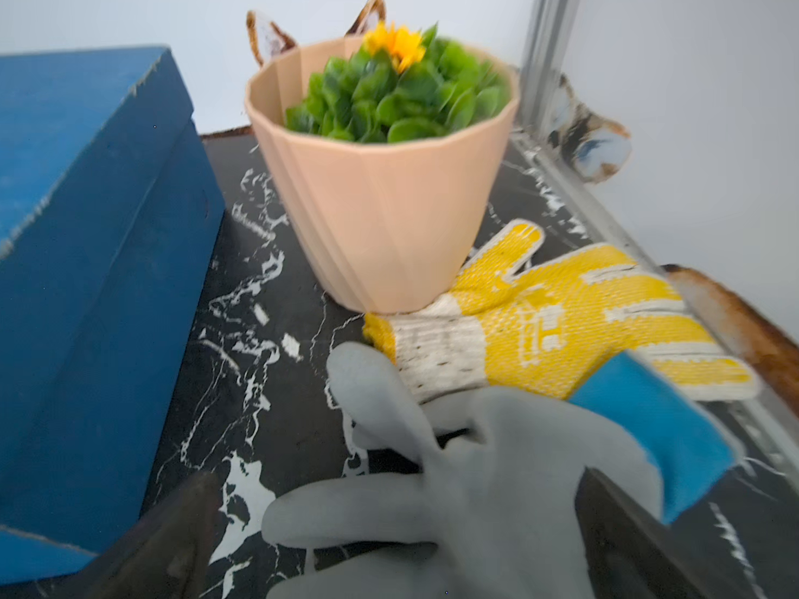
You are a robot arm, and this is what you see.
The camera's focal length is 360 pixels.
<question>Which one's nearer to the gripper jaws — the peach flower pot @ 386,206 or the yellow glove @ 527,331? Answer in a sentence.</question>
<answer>In the comparison of the peach flower pot and the yellow glove @ 527,331, the gripper's nearest is the peach flower pot.</answer>
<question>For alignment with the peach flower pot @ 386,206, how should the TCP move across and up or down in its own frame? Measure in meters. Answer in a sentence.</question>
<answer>The sideways and vertical offset from the gripper's axis to the peach flower pot @ 386,206 is 0.007 m to the left and 0.044 m up.</answer>
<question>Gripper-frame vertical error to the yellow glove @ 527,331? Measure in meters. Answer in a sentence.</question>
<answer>The gripper's vertical error to the yellow glove @ 527,331, expressed in its own frame, is 0.031 m down.</answer>
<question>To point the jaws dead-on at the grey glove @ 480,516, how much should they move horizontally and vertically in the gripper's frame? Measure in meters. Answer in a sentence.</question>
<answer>To center the grey glove @ 480,516 on the tool axis, the gripper moves 0.032 m to the right and 0.055 m down.</answer>
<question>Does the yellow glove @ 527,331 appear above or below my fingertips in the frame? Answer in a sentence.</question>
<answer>In the frame, the yellow glove @ 527,331 is above the fingertips.</answer>
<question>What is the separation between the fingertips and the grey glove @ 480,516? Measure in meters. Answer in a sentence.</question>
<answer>Distance from the claw tips to the grey glove @ 480,516 is estimated at 0.069 m.</answer>
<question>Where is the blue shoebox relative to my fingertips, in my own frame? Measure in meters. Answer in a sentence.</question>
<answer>The gripper-frame move from the fingertips to the blue shoebox is 0.129 m to the left, 0.053 m up and 0.072 m forward.</answer>
